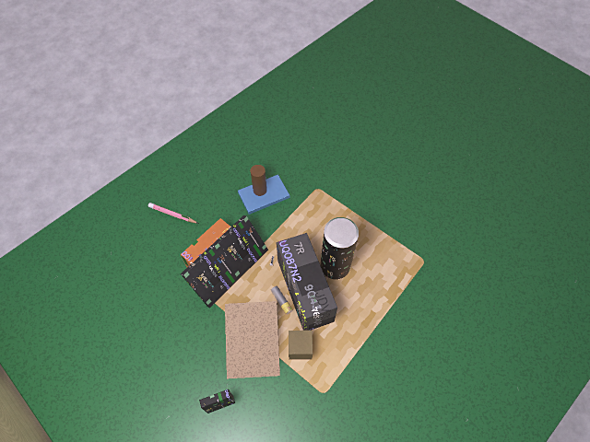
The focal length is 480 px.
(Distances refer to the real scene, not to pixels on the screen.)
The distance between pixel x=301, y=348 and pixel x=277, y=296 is 104 mm.
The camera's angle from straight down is 29°.
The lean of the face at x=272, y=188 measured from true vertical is 90°.
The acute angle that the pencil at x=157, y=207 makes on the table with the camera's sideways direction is 22°.
